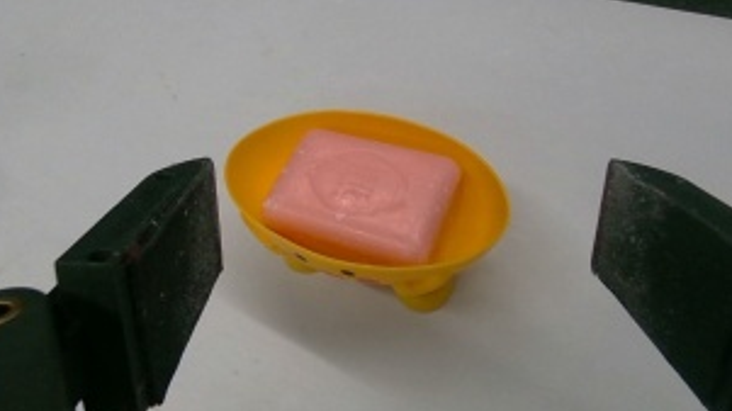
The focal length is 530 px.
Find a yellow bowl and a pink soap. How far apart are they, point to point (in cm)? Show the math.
Yellow bowl: at (419, 283), depth ≈ 20.7 cm
Pink soap: at (363, 190), depth ≈ 22.1 cm
Gap across the image ≈ 4.2 cm
Depth gap = 22.1 - 20.7 = 1.4 cm
Total distance = √(gap across the image² + depth gap²) = √(4.2² + 1.4²) = 4.4 cm
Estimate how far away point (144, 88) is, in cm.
37.0
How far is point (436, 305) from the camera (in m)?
0.242
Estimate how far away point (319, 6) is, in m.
0.396
